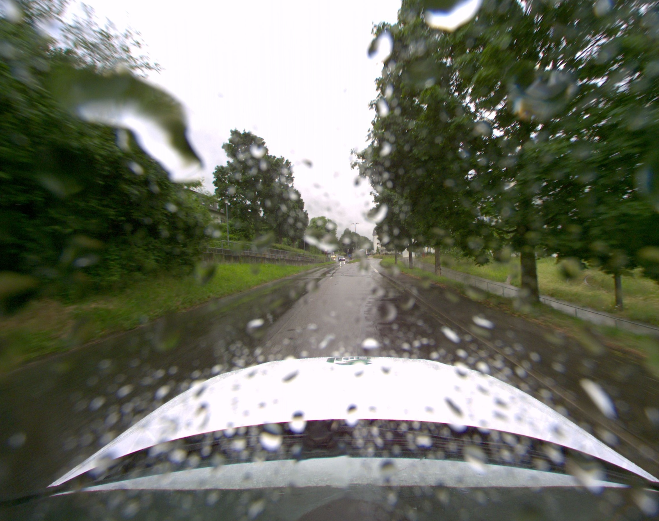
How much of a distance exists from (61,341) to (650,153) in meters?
9.95

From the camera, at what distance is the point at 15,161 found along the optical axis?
4767 mm

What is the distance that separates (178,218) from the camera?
978 cm

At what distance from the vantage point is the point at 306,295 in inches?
399

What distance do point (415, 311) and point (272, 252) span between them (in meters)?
25.0

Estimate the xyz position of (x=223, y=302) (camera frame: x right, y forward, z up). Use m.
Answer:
(-3.95, 10.61, -1.55)

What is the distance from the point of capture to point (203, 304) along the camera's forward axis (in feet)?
30.3

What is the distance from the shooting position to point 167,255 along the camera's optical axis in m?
10.2

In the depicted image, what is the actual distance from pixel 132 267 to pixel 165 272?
202cm

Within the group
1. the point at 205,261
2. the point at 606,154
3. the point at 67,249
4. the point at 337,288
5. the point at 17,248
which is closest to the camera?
the point at 606,154

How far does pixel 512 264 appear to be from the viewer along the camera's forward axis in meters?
35.4

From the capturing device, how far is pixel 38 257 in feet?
17.6

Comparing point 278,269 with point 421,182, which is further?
point 278,269

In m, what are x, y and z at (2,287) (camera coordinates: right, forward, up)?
(-6.42, 5.79, -0.52)

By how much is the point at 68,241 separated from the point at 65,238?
722mm

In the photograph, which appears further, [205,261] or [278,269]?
[278,269]

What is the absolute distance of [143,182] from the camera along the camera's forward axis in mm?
7781

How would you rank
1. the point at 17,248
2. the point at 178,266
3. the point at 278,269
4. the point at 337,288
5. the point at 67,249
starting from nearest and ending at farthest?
the point at 17,248 < the point at 67,249 < the point at 178,266 < the point at 337,288 < the point at 278,269

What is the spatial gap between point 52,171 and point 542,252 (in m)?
10.2

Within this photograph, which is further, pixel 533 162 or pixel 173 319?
pixel 173 319

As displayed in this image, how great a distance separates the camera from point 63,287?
635 centimetres

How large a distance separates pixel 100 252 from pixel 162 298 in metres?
1.87

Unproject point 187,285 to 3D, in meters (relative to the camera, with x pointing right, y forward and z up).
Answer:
(-5.07, 10.18, -0.87)
